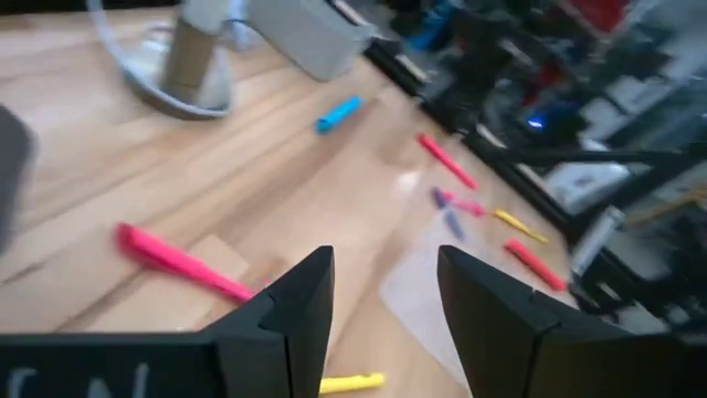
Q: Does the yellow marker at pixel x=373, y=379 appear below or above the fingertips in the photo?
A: below
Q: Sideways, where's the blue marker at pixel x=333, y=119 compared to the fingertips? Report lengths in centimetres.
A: left by 4.2 cm
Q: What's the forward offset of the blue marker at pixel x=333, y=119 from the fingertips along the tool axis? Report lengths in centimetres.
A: about 37.2 cm
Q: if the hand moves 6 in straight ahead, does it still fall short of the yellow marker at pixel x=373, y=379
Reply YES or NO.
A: NO
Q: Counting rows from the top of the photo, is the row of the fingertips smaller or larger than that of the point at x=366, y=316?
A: smaller
